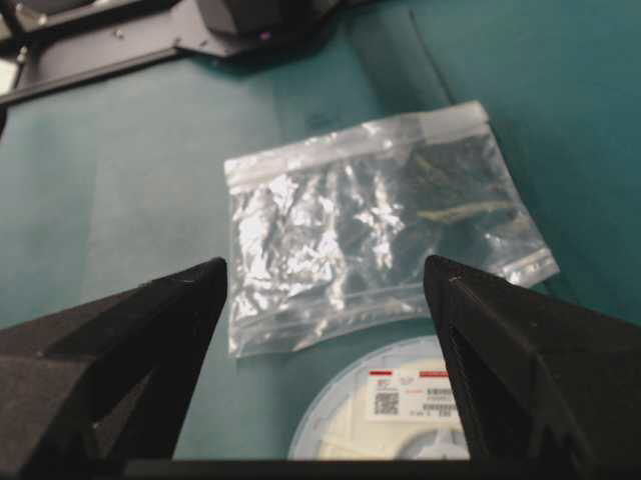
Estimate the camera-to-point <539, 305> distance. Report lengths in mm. 107 mm
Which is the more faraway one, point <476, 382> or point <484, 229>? Point <484, 229>
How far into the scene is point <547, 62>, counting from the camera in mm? 557 mm
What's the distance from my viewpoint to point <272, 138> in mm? 569 mm
